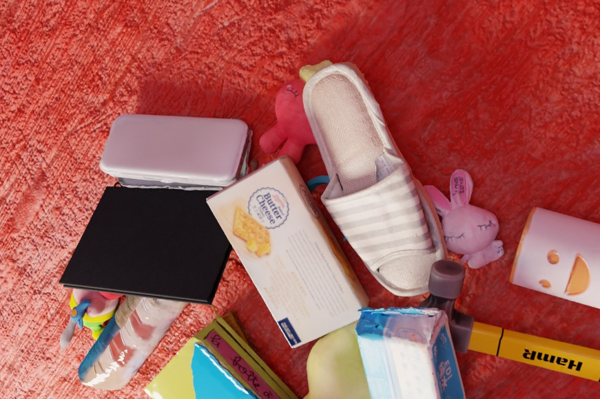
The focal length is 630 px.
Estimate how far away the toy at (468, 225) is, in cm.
69.1
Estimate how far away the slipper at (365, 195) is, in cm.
69.3
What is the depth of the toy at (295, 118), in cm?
75.5
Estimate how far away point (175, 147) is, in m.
0.797
